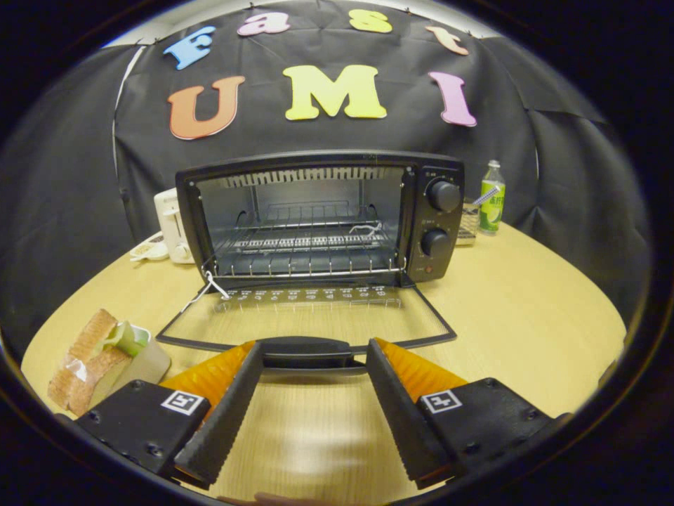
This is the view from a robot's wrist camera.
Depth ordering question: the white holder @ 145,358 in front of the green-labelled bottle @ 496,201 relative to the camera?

yes

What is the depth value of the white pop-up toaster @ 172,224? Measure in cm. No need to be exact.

32 centimeters

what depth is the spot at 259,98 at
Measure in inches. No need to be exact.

23 inches

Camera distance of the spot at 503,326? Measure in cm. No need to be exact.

21 centimeters

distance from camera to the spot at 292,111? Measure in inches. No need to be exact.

24 inches

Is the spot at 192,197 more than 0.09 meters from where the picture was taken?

yes

